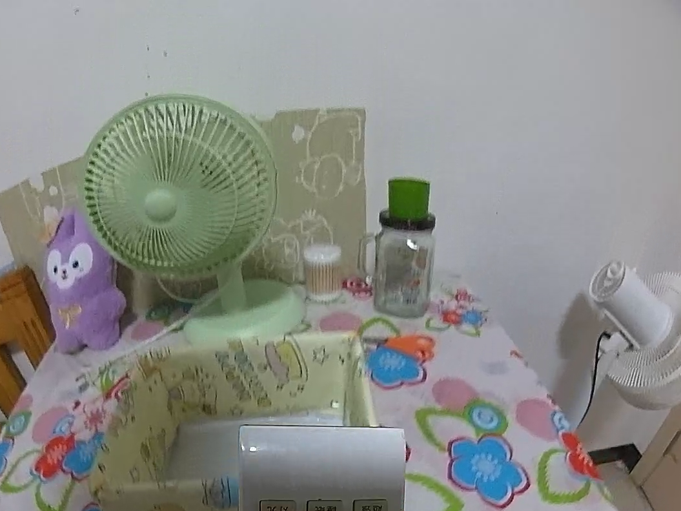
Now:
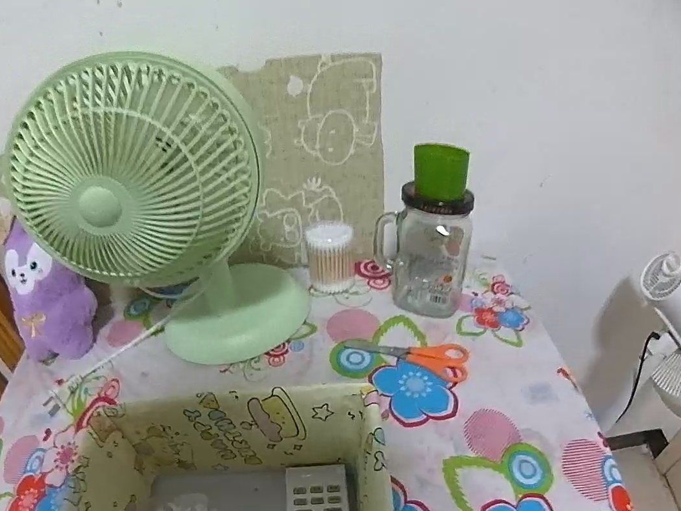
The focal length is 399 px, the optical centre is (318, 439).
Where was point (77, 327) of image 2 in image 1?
[107, 321]
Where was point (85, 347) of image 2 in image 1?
[112, 340]
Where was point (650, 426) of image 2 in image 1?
[622, 441]
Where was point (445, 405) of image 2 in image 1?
[416, 375]
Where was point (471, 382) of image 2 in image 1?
[437, 360]
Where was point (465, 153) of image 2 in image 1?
[426, 183]
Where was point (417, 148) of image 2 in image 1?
[390, 182]
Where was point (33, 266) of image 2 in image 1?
[75, 265]
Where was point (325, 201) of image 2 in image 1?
[318, 229]
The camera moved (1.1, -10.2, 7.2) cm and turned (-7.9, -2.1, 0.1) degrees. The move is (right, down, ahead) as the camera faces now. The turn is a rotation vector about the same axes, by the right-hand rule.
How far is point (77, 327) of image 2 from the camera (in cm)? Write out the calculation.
Match in image 1: (107, 321)
Lens distortion: too large to triangulate
Depth by eye: about 42.2 cm
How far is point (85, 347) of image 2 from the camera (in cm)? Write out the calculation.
Match in image 1: (112, 340)
Lens distortion: too large to triangulate
Depth by eye: about 44.5 cm
